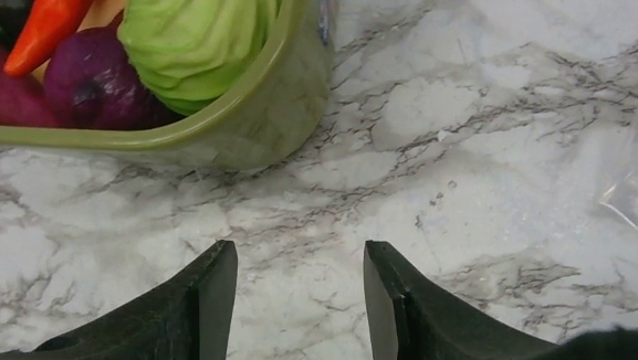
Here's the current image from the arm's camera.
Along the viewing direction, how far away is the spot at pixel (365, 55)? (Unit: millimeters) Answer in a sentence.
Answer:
The range from the camera to the spot at pixel (365, 55) is 373 mm.
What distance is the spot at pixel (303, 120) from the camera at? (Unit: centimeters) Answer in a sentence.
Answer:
The spot at pixel (303, 120) lies at roughly 31.3 cm from the camera.
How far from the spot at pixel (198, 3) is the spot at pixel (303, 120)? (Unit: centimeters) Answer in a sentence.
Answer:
The estimated distance from the spot at pixel (198, 3) to the spot at pixel (303, 120) is 11.9 cm.
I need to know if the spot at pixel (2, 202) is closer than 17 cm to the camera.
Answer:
No.
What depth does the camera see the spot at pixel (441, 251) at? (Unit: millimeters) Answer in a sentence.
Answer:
The spot at pixel (441, 251) lies at roughly 338 mm from the camera.
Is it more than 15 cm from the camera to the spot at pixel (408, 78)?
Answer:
Yes.
